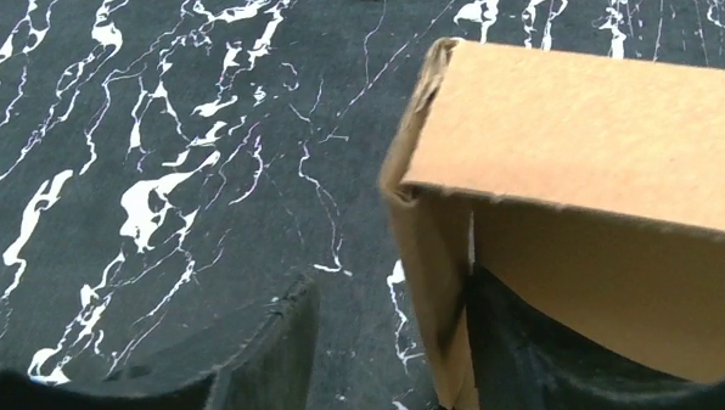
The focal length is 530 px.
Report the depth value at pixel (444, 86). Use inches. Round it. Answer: 4 in.
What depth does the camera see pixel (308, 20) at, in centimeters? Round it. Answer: 31 cm.
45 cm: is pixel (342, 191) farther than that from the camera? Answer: No.
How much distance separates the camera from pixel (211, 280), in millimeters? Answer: 219 mm.
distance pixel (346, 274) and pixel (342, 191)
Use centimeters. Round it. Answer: 4 cm.
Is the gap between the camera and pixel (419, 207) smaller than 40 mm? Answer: No.
